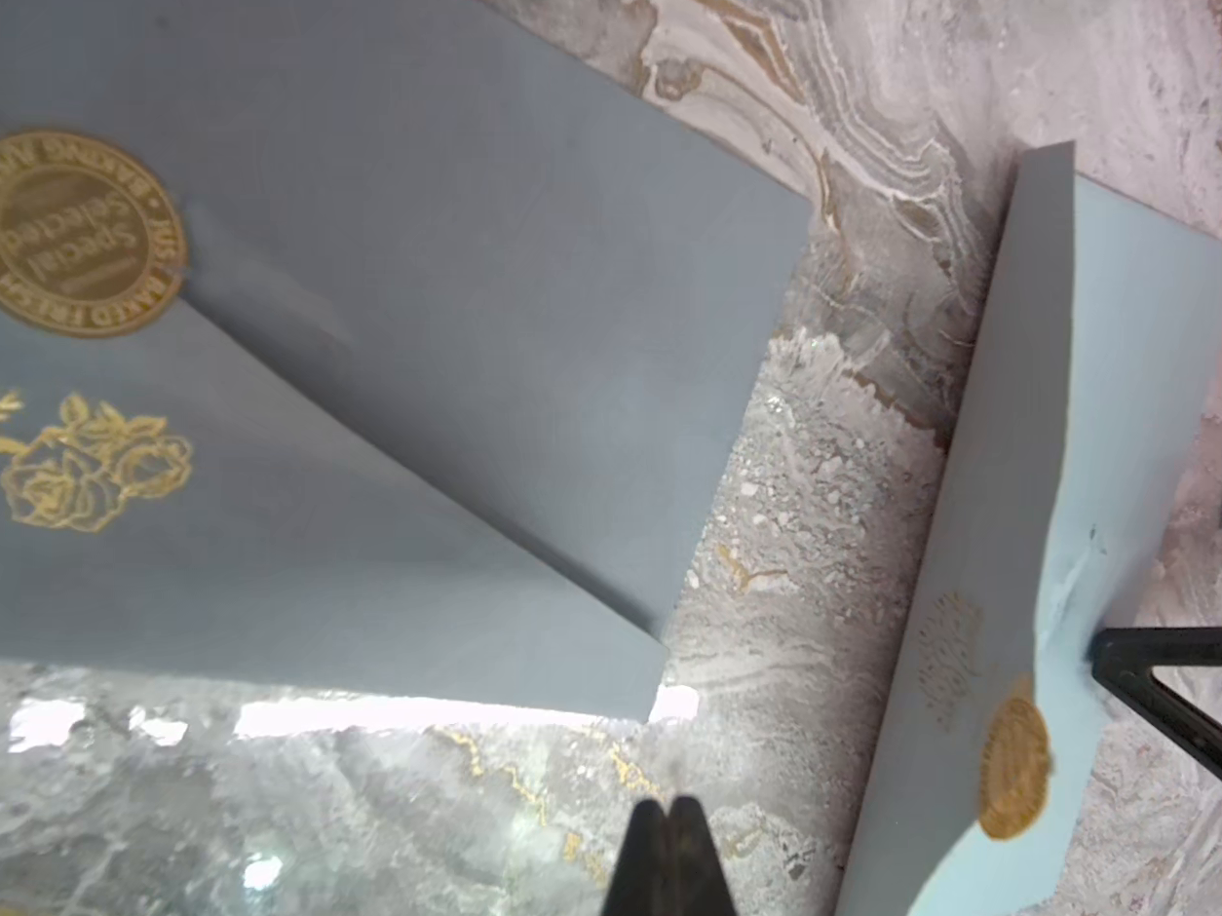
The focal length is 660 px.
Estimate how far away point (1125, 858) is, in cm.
26.8
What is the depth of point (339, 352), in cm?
10.4
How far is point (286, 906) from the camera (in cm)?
12.5
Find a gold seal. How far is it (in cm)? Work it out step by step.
Location: (67, 241)
Endpoints: (41, 327), (93, 139)
Size in pixels = sqrt((93 - 41)**2 + (327 - 139)**2) = 195 px
Real size ~ 2.4 cm
Depth = focal length * real size / size in pixels = 660 * 2.4 / 195 = 8.1 cm
